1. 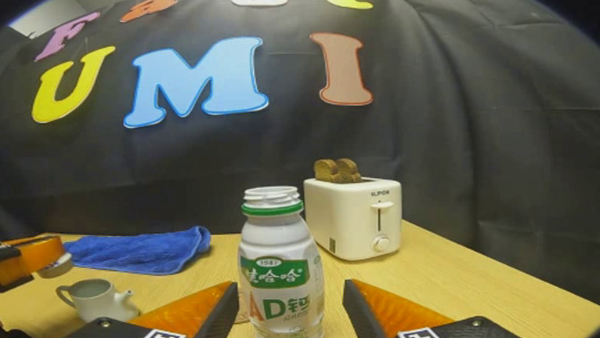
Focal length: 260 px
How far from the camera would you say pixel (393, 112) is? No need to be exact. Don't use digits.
sixty-four centimetres
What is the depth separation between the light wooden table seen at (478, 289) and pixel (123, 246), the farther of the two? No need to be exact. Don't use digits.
fifteen centimetres
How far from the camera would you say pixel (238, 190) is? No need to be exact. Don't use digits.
fifty-eight centimetres
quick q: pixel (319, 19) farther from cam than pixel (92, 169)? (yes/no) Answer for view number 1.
yes
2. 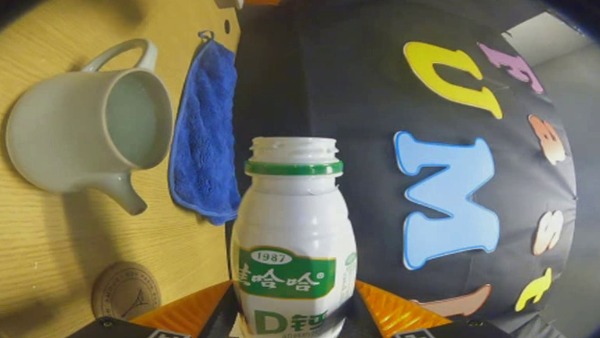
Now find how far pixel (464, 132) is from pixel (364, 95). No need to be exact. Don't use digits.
twenty-eight centimetres
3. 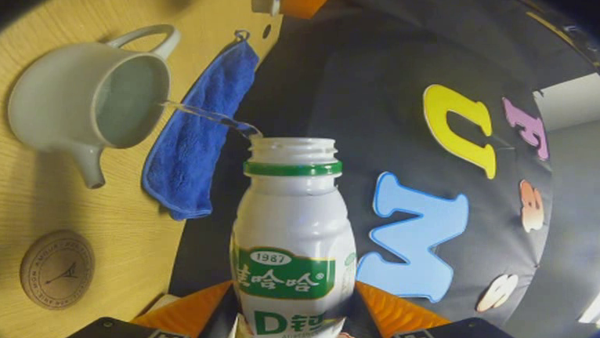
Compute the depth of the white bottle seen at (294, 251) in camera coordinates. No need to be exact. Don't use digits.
nine centimetres
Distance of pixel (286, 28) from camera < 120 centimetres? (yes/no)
yes
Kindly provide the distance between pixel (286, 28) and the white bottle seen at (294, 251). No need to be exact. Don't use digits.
eighty-four centimetres
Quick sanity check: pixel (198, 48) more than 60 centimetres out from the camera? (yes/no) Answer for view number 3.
no
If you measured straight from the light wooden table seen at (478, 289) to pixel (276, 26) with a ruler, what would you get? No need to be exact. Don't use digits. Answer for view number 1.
seventy-four centimetres
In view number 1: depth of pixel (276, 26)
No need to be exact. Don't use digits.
fifty-eight centimetres
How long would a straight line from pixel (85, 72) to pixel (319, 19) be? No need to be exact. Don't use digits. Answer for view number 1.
sixty-eight centimetres
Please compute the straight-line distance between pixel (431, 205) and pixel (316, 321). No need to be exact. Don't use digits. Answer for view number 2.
forty-nine centimetres
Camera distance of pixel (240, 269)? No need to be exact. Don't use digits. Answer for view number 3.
ten centimetres
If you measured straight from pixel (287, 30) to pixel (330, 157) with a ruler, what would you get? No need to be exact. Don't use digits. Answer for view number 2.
seventy-five centimetres
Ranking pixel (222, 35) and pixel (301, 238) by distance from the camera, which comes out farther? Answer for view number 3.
pixel (222, 35)
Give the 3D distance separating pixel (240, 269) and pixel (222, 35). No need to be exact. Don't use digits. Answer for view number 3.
forty-three centimetres
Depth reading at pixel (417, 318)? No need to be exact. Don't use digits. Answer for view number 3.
nine centimetres
